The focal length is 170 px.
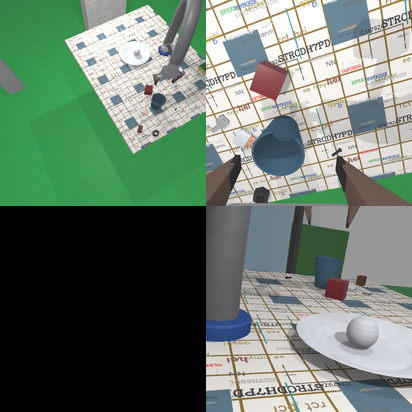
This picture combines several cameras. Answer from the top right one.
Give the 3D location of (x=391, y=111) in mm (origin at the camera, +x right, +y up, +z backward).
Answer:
(146, -15, -317)

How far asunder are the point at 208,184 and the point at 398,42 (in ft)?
1.004

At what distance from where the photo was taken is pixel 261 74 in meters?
0.245

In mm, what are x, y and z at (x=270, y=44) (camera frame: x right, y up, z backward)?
(-62, 94, -273)

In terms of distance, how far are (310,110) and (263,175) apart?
0.584ft

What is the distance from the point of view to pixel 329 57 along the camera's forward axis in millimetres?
283

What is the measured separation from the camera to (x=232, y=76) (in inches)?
11.30

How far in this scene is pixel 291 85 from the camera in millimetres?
296

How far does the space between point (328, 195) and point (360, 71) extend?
56.55 inches

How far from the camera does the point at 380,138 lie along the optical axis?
1.099 feet

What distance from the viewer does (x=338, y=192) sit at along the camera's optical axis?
1.447 meters

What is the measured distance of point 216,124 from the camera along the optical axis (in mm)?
315

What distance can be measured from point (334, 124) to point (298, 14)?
0.642 feet

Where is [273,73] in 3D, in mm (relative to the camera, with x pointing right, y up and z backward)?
(-52, 42, -245)

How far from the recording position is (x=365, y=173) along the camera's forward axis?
36.1cm

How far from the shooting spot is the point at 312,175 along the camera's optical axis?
36.0cm

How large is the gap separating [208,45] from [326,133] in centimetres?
25.7
